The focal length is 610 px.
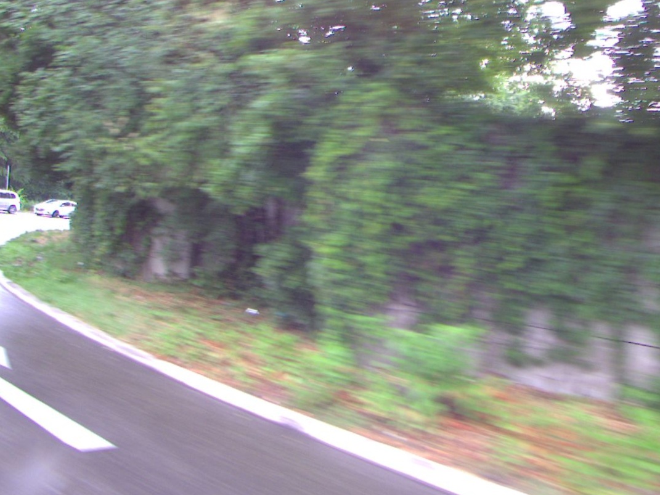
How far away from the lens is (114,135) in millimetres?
10043

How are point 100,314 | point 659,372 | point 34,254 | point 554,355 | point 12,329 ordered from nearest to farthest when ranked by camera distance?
point 659,372 < point 554,355 < point 12,329 < point 100,314 < point 34,254

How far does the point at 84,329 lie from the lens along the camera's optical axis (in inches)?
356

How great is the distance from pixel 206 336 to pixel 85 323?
2091mm

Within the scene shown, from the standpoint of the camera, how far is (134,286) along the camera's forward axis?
44.8 ft

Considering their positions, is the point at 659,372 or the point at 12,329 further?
the point at 12,329

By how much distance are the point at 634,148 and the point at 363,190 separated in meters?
3.30

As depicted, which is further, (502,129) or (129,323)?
(129,323)

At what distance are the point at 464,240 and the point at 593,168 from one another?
5.71 ft

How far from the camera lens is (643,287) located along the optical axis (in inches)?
272

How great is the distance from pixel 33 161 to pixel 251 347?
30.9 feet

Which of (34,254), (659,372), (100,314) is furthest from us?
(34,254)

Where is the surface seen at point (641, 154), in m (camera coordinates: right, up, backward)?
(3.58, 1.03, -6.71)

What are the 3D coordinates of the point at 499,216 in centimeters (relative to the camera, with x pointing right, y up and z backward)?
(220, 39, -770)

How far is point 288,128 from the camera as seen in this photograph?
7241mm

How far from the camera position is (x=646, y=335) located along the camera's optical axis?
6.83 metres

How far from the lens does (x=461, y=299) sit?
298 inches

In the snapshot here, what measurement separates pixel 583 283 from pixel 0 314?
8.63 m

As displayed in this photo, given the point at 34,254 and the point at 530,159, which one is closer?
the point at 530,159

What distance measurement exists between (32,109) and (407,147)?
8637 millimetres

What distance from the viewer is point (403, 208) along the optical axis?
7.12m

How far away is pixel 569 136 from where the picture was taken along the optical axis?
7339 millimetres

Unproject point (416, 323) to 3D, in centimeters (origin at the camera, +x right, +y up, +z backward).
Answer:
(110, -92, -760)
